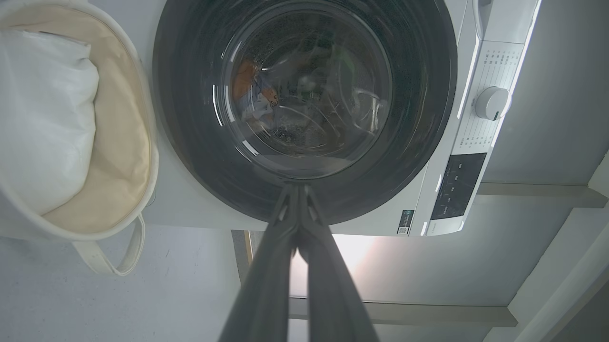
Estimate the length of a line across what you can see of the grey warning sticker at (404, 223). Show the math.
Physical span ≈ 5.4 cm
Endpoints: (402, 233), (408, 210)
Span in the image = √((408 - 402)² + (233 - 210)²) = 24 px
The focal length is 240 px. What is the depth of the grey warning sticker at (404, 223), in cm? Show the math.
Distance = focal length · physical span / span in the image = 240 · 5.4 / 24 = 54.0 cm
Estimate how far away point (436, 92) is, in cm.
37.9
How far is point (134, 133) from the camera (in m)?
0.424
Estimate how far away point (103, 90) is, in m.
0.400
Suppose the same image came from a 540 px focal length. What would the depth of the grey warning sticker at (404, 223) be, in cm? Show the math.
Distance = focal length · physical span / span in the image = 540 · 5.4 / 24 = 121.5 cm
